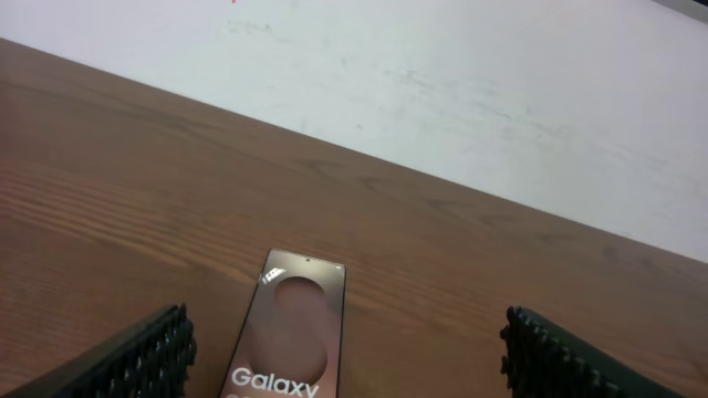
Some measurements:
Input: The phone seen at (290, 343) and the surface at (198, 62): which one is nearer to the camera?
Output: the phone seen at (290, 343)
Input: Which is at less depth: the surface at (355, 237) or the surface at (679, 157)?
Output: the surface at (355, 237)
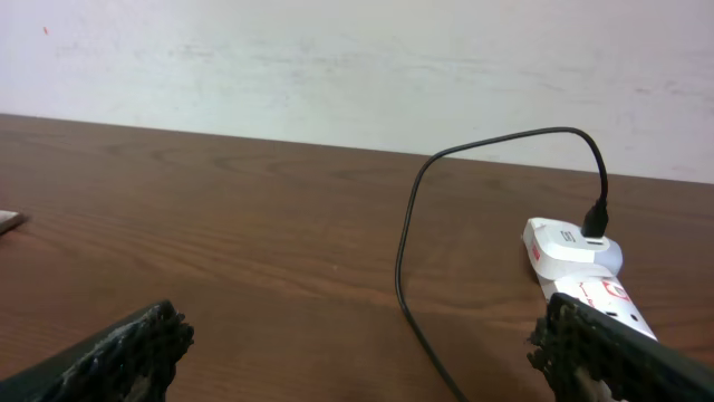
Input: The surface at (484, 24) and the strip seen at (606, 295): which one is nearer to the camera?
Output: the strip seen at (606, 295)
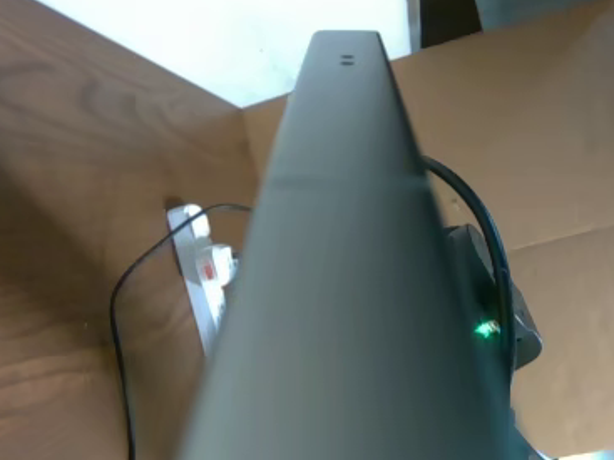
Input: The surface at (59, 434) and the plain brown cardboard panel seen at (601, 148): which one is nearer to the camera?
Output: the surface at (59, 434)
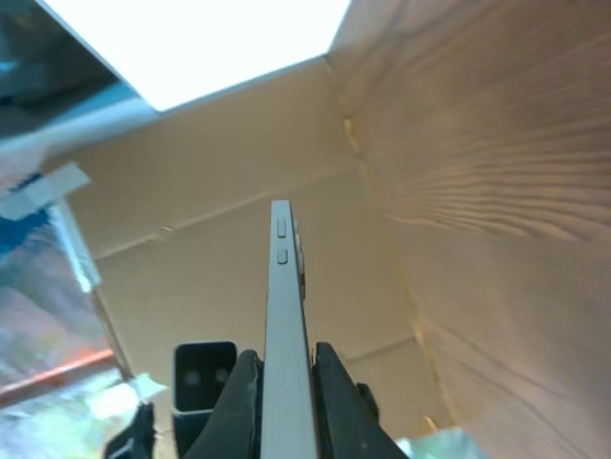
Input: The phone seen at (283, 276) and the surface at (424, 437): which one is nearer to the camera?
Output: the phone seen at (283, 276)
